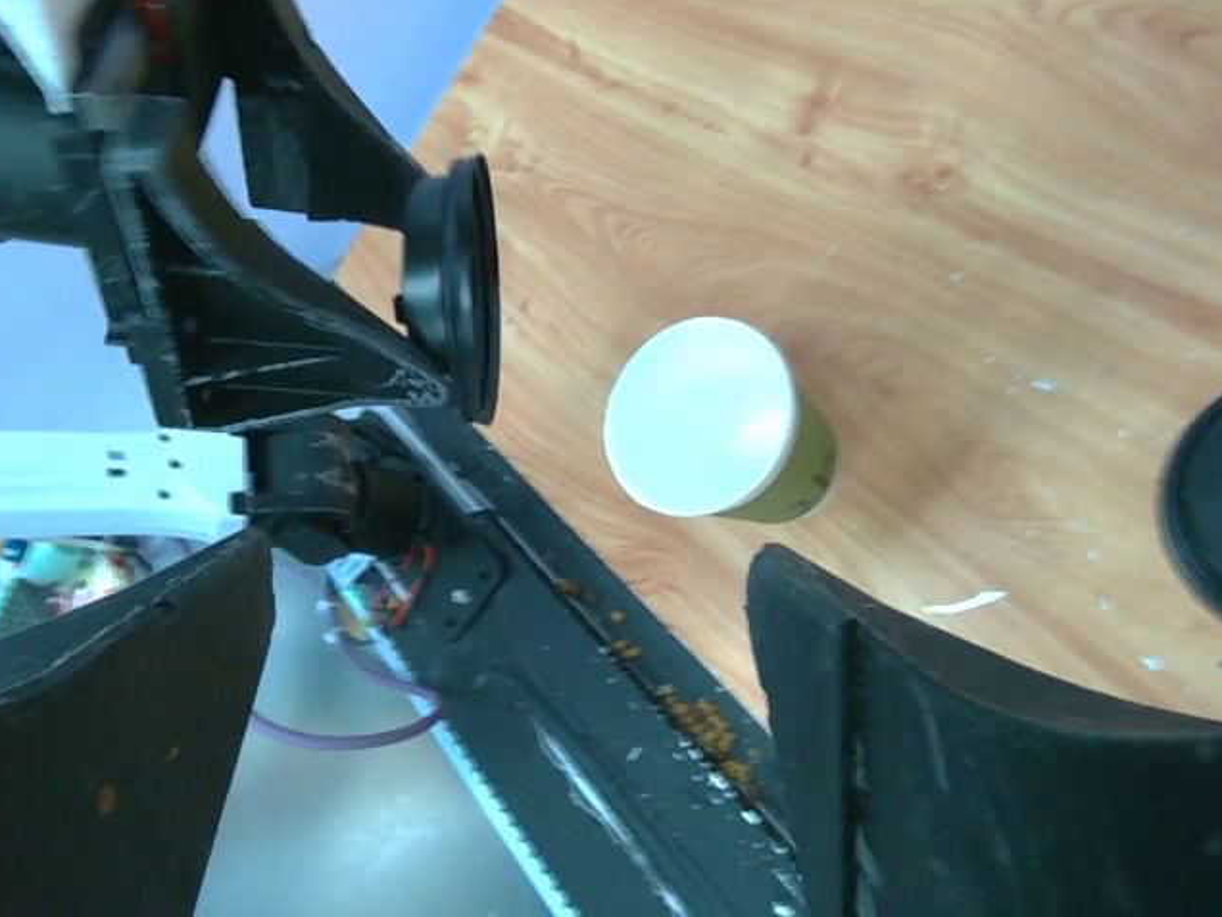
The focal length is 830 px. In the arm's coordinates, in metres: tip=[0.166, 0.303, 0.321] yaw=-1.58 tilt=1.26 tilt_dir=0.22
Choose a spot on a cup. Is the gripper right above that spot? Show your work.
Cup: pixel (721, 445)
Spot straight below the gripper: (919, 647)
Offset right in the image: about -0.042 m
Offset up in the image: about 0.079 m
Image right, in the arm's axes = (cos(yaw), sin(yaw)) = (cos(-1.58), sin(-1.58)) = (-0.009, -1.000)
Image up, in the arm's axes = (-sin(yaw), cos(yaw)) = (1.000, -0.009)
Move = offset right * image right + offset up * image up = -0.042 * (-0.009, -1.000) + 0.079 * (1.000, -0.009) = (0.079, 0.041) m
New position = tip + move = (0.166, 0.303) + (0.079, 0.041) = (0.245, 0.344) m
Length of the move = sqrt(0.079^2 + 0.041^2) = 0.089 m
Lined up (within 0.02 m)? 0.089 >= 0.02, so no
